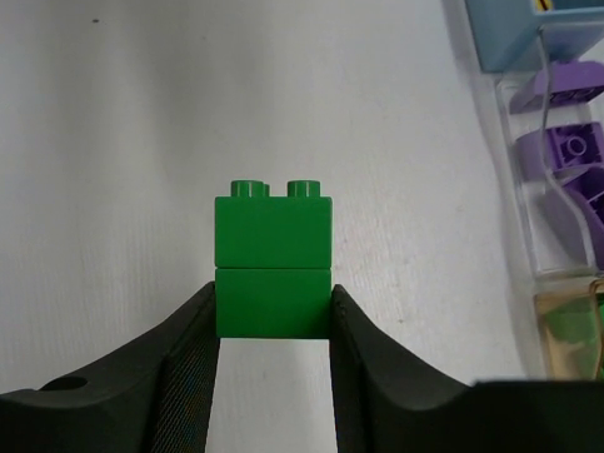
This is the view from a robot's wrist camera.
How wide is the green brick at [263, 303], for grasping purposes (millimeters)? Answer in JSON.
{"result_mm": 19}
So how long's the green brick at [263, 303] (millimeters)? Answer in JSON.
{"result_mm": 30}
What's nearer the camera in this picture, the green brick at [263, 303] or the purple lego at [577, 145]? Answer in JSON.
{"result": "green brick"}
